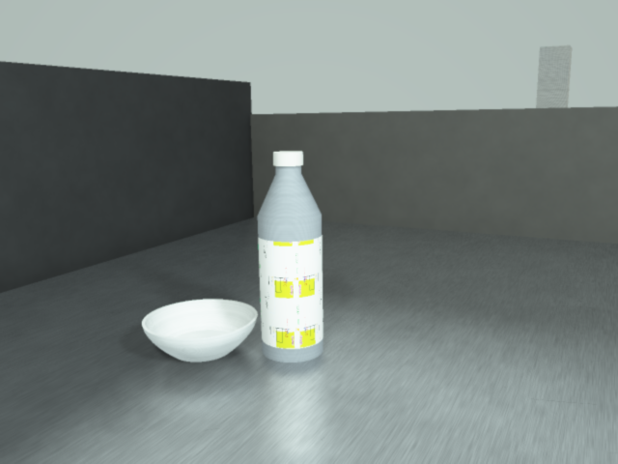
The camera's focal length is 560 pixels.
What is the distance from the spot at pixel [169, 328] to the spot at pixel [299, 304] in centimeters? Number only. 17
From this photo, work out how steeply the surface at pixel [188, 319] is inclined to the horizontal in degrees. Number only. 51
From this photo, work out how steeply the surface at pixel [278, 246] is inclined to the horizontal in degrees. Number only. 90
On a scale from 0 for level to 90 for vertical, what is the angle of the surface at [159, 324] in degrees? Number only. 56
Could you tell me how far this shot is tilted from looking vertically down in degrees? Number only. 78
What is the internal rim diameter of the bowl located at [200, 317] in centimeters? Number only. 12
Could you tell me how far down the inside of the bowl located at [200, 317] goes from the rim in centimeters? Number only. 3
